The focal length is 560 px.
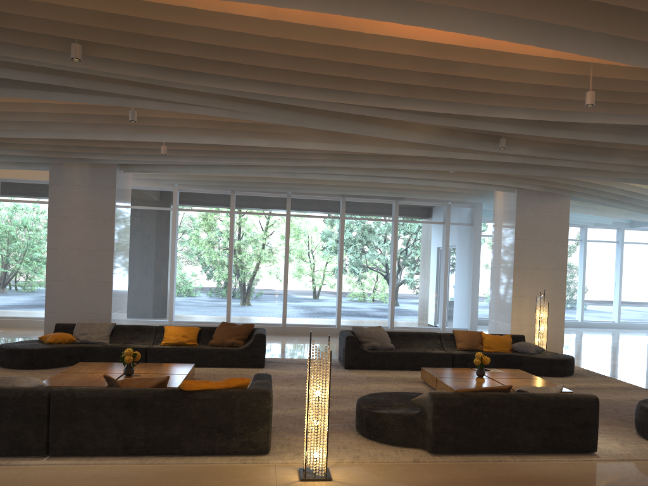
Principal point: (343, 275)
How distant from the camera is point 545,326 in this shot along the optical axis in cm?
1119

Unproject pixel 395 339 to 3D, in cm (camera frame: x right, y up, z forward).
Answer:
(96, -117, 1024)

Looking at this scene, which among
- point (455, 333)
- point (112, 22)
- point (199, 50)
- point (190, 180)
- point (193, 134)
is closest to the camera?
point (112, 22)

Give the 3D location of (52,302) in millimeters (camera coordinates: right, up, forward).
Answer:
(-5695, -536, 10974)

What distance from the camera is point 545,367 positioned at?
948cm

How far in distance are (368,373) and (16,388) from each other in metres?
5.50

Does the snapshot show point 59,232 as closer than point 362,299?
Yes

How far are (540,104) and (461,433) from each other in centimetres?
370

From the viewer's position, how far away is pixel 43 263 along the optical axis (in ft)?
44.1

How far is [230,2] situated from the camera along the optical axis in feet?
16.1

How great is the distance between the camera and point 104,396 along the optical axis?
4.81 meters

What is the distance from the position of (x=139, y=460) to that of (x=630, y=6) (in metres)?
5.21

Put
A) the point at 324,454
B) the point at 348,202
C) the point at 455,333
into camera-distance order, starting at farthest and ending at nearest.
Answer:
the point at 348,202
the point at 455,333
the point at 324,454

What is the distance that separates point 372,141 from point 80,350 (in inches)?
221

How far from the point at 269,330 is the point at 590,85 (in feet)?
32.4

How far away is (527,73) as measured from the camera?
592 cm

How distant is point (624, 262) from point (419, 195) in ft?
33.0

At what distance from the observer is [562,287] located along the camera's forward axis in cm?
1240

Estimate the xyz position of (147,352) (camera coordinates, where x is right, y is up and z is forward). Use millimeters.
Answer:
(-3132, -1239, 8983)

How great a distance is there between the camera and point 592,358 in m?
12.0

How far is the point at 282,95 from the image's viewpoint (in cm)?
589

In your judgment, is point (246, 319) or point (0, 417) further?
point (246, 319)

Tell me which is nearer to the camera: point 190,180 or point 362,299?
point 190,180
